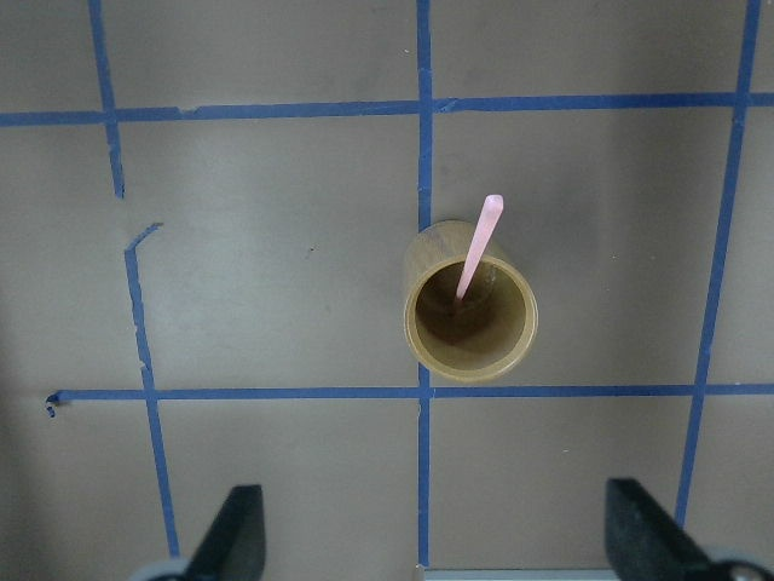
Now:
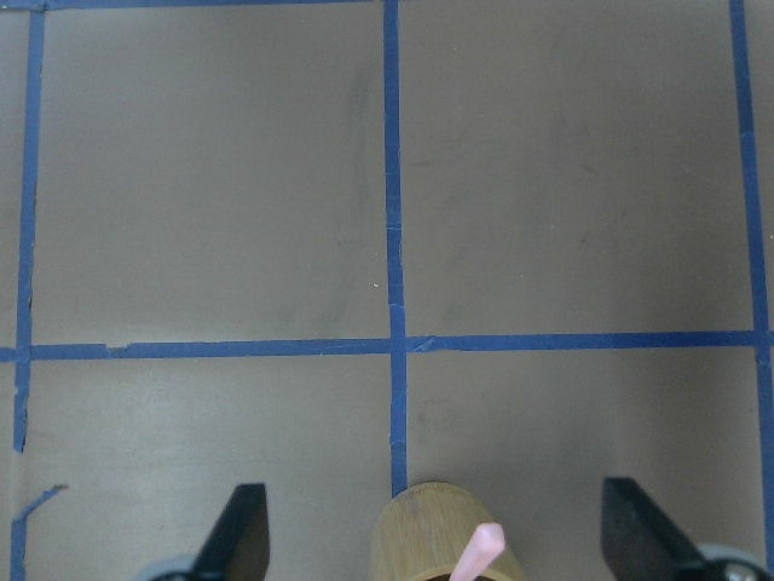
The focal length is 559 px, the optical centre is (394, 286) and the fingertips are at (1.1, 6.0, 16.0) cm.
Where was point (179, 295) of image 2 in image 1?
[236, 63]
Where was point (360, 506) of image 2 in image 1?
[394, 239]
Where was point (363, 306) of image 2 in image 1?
[395, 71]
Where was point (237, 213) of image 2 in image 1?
out of view
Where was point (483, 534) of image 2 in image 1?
[489, 201]
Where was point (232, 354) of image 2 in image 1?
[285, 115]
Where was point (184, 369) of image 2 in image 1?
[246, 128]
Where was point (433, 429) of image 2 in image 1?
[454, 178]
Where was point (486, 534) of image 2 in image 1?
[492, 200]
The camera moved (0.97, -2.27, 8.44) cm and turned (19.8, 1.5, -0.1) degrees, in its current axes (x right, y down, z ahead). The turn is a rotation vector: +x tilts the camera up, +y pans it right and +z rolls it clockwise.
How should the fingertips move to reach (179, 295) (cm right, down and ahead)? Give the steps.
Same point in image 1: (236, 63)
Lens distortion: small
Without the rotation = (236, 63) rotated by (-19.8, -1.5, 0.1) degrees = (232, 266)
Shift in x = 232 - 179 = 53 px
Pixels from centre = 232 - 394 = -162 px
Depth = (focal length × move right - pixels from centre × move ahead) / shift = (559 × 0.97 - (-162) × 8.44) / 53 = (542.23 - (-1367.28)) / 53 = 1909.51 / 53 = 36.0 cm
Right of the camera = (x - centre x) × depth / focal length = (179 - 394) × 36.0 / 559 = -13.8 cm
Down from the camera = (y - centre y) × depth / focal length = (295 - 286) × 36.0 / 559 = 0.6 cm
Offset = (right, down, depth) - fingertips = (-13.8, 0.6, 36.0) - (1.1, 6.0, 16.0) = (-14.9, -5.4, 20.0) cm
If I closed now, would that point be between the fingertips? no
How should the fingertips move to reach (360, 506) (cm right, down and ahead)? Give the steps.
Same point in image 1: (394, 239)
Lens distortion: small
Without the rotation = (394, 239) rotated by (-19.8, -1.5, 0.1) degrees = (379, 436)
Shift in y = 436 - 506 = -70 px
Pixels from centre = 436 - 286 = 150 px
Depth = (focal length × move down - pixels from centre × move ahead) / shift = (559 × (-2.27) - 150 × 8.44) / (-70) = (-1268.93 - 1266) / (-70) = -2534.93 / (-70) = 36.2 cm
Right of the camera = (x - centre x) × depth / focal length = (360 - 394) × 36.2 / 559 = -2.2 cm
Down from the camera = (y - centre y) × depth / focal length = (506 - 286) × 36.2 / 559 = 14.2 cm
Offset = (right, down, depth) - fingertips = (-2.2, 14.2, 36.2) - (1.1, 6.0, 16.0) = (-3.3, 8.2, 20.2) cm
If I closed now, would that point be between the fingertips? no
